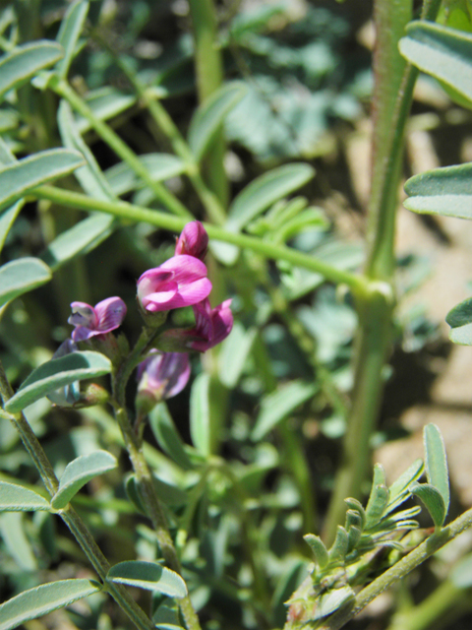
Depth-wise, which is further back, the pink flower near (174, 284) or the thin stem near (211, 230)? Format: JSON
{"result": "thin stem"}
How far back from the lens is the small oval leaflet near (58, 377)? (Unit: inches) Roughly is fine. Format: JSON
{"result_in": 3}
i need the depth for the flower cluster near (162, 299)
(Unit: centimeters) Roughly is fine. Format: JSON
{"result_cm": 9}
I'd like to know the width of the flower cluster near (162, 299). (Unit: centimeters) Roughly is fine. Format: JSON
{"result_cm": 2}
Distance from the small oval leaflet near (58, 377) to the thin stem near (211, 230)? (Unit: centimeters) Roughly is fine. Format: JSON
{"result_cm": 4}
